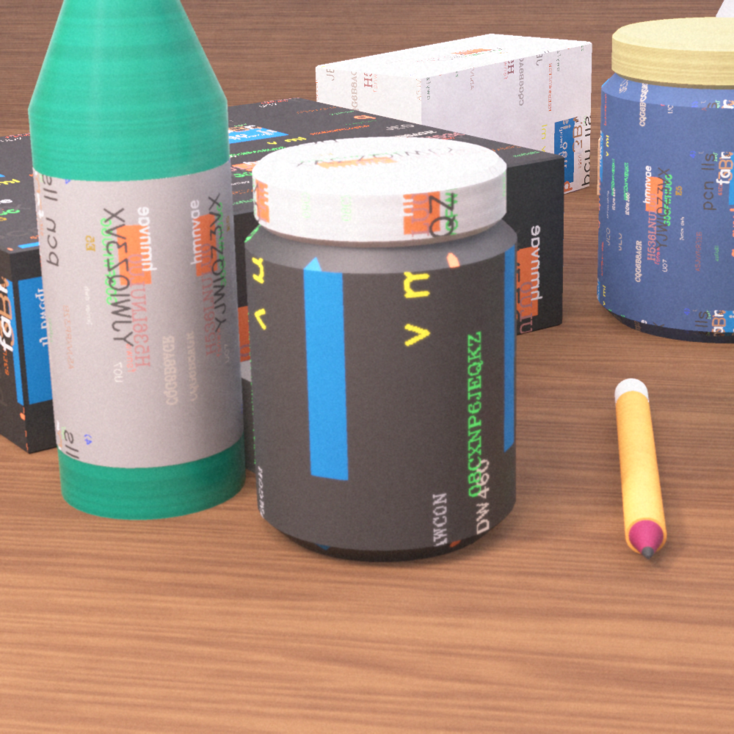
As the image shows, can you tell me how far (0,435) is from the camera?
1.679 feet

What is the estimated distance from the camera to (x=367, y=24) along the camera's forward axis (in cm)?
148.0

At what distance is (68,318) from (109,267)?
2.0cm

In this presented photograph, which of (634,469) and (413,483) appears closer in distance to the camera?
(413,483)

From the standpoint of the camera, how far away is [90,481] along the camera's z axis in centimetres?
44.8

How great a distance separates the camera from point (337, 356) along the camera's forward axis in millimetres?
397

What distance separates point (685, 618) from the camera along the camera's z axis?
0.39 metres

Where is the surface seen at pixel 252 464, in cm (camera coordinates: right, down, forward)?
(-3.3, 2.8, 47.7)

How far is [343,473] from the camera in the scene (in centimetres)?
40.6

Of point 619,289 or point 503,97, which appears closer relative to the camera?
point 619,289

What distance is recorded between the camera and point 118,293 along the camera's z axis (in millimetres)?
428

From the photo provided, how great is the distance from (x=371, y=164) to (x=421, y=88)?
311mm

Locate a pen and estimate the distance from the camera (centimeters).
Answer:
[638,470], 44.6 centimeters

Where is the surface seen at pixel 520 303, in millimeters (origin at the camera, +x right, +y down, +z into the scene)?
(54, -22, 592)

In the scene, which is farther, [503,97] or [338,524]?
[503,97]

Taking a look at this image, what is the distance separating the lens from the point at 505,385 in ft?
1.37

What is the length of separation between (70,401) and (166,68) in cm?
9.2

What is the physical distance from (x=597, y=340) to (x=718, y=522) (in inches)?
6.27
